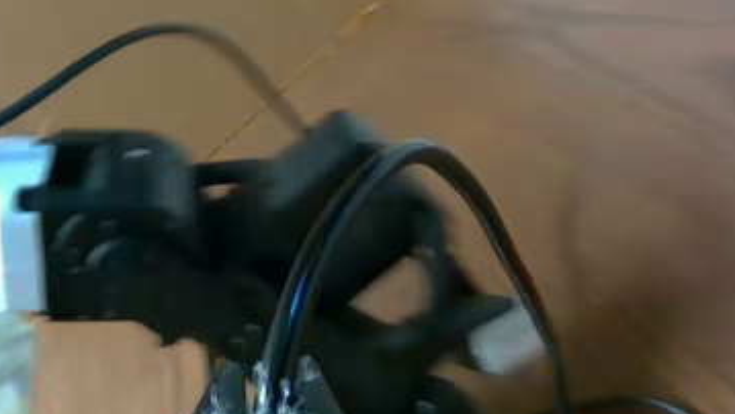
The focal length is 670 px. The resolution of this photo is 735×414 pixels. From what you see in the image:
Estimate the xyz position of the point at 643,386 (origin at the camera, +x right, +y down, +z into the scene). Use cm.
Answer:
(14.4, 9.5, 38.8)

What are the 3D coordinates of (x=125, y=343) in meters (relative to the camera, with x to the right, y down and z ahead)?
(-0.271, 0.154, 0.717)

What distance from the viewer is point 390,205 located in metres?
0.276

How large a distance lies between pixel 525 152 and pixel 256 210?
1.102 ft

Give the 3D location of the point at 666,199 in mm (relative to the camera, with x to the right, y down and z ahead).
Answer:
(187, -5, 461)

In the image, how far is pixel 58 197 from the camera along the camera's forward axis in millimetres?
226

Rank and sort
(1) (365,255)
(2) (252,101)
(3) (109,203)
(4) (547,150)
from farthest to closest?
(2) (252,101) > (4) (547,150) > (1) (365,255) > (3) (109,203)

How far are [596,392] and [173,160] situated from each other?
0.891ft

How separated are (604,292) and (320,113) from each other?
0.463 meters

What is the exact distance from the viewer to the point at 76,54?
0.800m

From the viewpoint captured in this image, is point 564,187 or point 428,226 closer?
point 428,226

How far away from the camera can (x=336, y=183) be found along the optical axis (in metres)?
0.270

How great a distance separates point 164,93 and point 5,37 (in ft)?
0.703

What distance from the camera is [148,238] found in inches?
9.38

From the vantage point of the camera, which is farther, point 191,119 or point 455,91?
point 191,119

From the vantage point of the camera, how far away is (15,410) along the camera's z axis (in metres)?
0.989

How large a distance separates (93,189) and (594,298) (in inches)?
12.62

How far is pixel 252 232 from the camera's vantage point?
0.274 m

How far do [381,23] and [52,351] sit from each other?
2.008 feet

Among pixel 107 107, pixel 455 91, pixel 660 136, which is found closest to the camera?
pixel 660 136

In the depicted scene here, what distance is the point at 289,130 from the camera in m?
0.838

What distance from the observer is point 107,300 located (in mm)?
242

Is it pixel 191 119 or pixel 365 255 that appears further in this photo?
pixel 191 119
